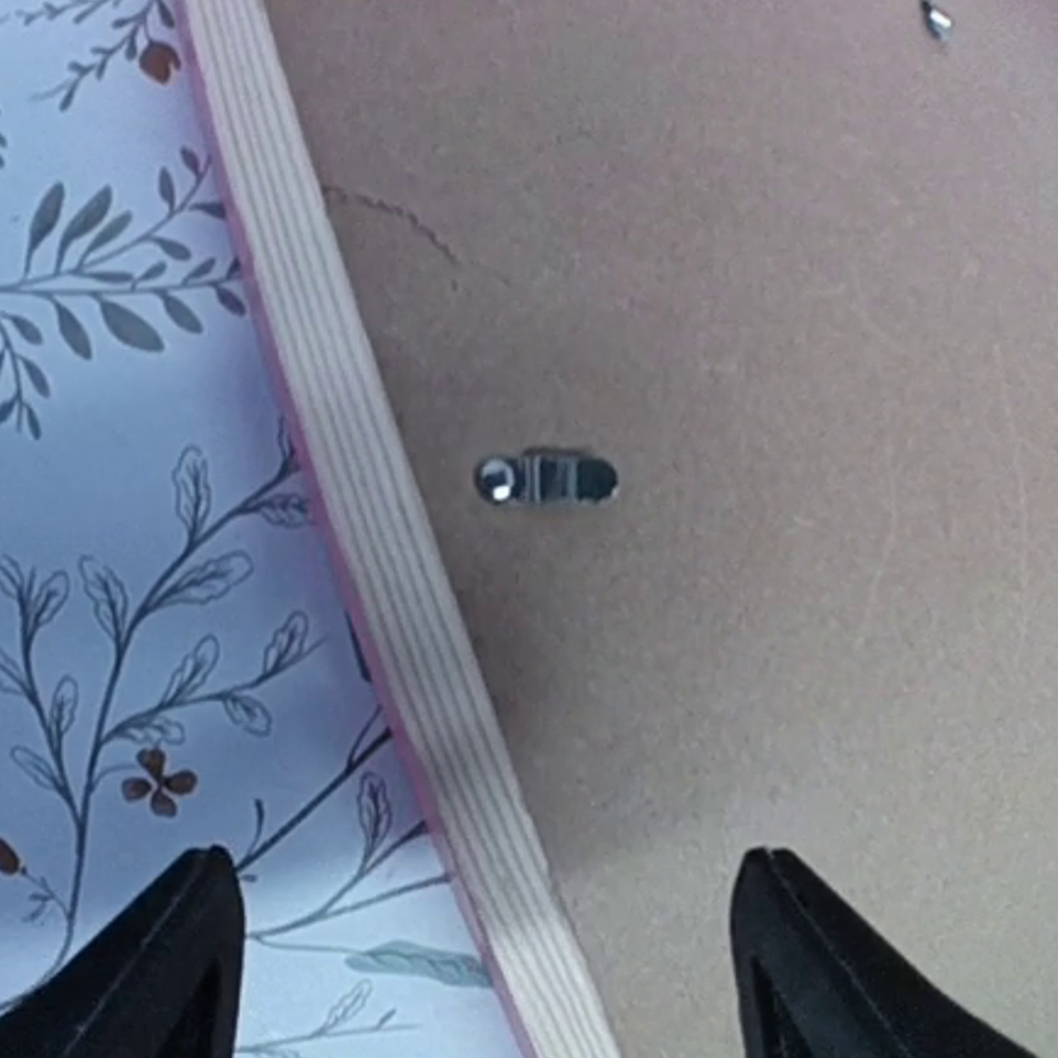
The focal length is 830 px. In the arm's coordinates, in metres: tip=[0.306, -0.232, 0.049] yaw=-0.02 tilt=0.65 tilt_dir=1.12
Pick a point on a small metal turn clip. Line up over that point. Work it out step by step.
Small metal turn clip: at (538, 475)
Going straight down, the gripper lands at: (412, 808)
Offset right in the image ≈ 0.021 m
Offset up in the image ≈ 0.058 m
Image right, in the arm's axes = (cos(yaw), sin(yaw)) = (cos(-0.02), sin(-0.02)) = (1.000, -0.020)
Image up, in the arm's axes = (-sin(yaw), cos(yaw)) = (0.020, 1.000)
Move = offset right · image right + offset up · image up = 0.021 · (1.000, -0.020) + 0.058 · (0.020, 1.000) = (0.022, 0.058) m
New position = tip + move = (0.306, -0.232) + (0.022, 0.058) = (0.328, -0.174) m
Distance to move = √(0.022² + 0.058²) = 0.062 m
Already lined up (within 0.02 m)? 0.062 ≥ 0.02, so no
